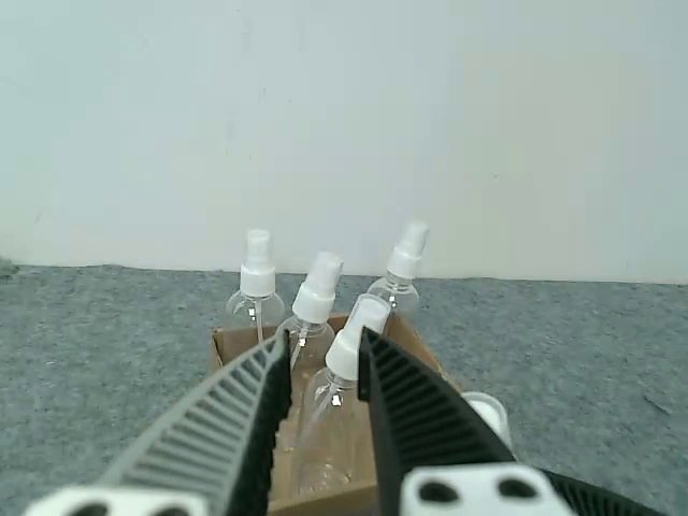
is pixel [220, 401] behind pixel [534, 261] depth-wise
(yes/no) no
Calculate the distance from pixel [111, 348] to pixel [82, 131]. Pixel [82, 131] lies at a distance from pixel [111, 348] of about 0.180 metres.
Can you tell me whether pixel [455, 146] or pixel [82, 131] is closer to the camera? When pixel [455, 146] and pixel [82, 131] are compared by distance to the camera, the closer is pixel [82, 131].
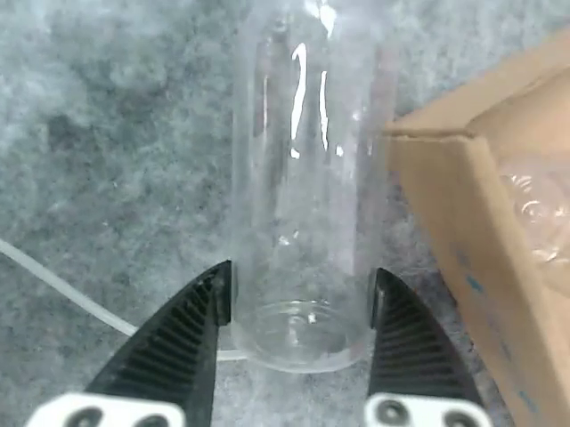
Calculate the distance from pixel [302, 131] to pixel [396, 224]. Pixel [396, 224] lies at a distance from pixel [302, 131] of about 0.049 metres.
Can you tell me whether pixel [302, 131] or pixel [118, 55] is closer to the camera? When pixel [302, 131] and pixel [118, 55] are compared by distance to the camera, the closer is pixel [118, 55].
